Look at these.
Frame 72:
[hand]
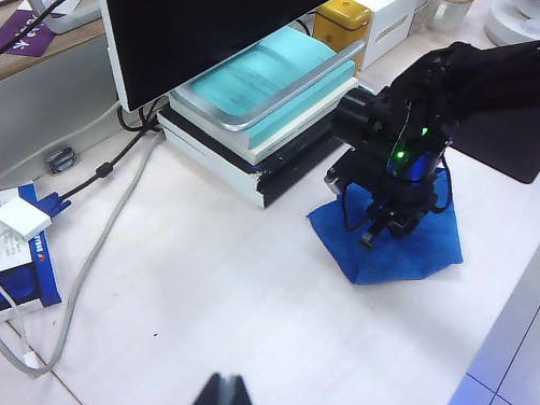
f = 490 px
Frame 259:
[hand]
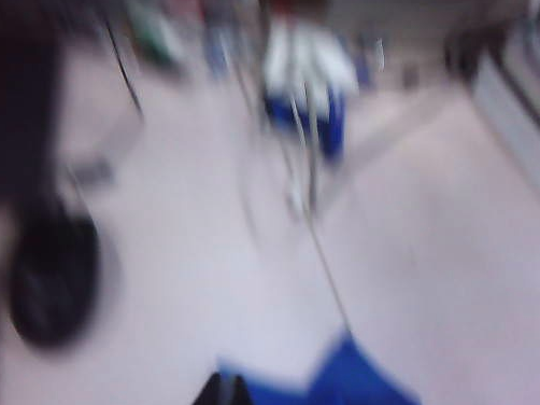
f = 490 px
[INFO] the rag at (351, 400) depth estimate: 0.371 m.
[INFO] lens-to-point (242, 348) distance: 0.381 m.
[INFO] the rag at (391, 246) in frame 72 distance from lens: 0.645 m.
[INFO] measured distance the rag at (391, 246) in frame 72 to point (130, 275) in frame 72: 0.336 m.
